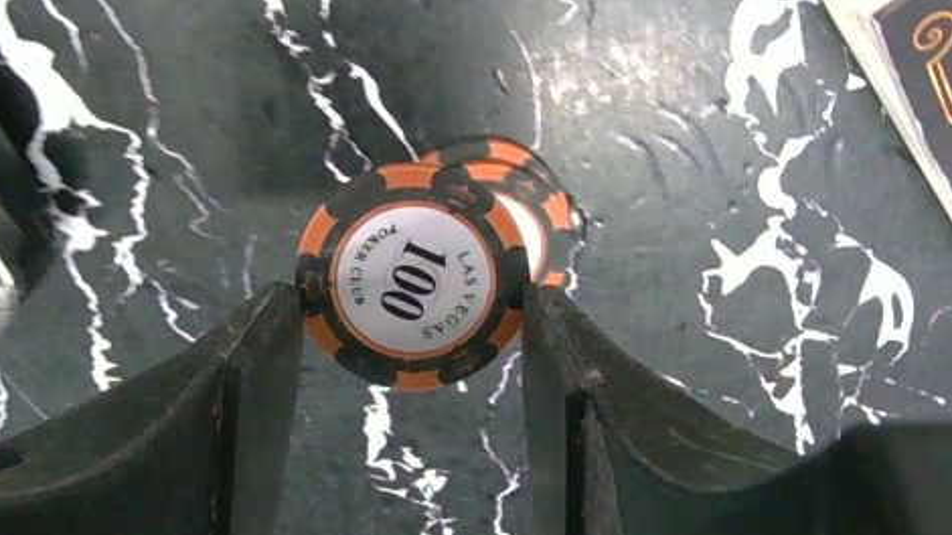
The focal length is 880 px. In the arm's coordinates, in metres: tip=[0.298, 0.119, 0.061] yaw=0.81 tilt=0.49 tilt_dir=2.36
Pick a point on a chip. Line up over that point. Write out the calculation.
Chip: at (412, 258)
Spot straight below the gripper: (406, 305)
Gap right in the picture ≈ 0.001 m
Gap up in the picture ≈ 0.011 m
Picture right, in the arm's axes = (cos(yaw), sin(yaw)) = (cos(0.81), sin(0.81)) = (0.689, 0.724)
Picture up, in the arm's axes = (-sin(yaw), cos(yaw)) = (-0.724, 0.689)
Move = gap right * picture right + gap up * picture up = 0.001 * (0.689, 0.724) + 0.011 * (-0.724, 0.689) = (-0.007, 0.008) m
Goal = tip + move = (0.298, 0.119) + (-0.007, 0.008) = (0.291, 0.127) m
Length of the move = sqrt((-0.007)^2 + 0.008^2) = 0.011 m
Already lined up (within 0.02 m)? 0.011 < 0.02, so yes
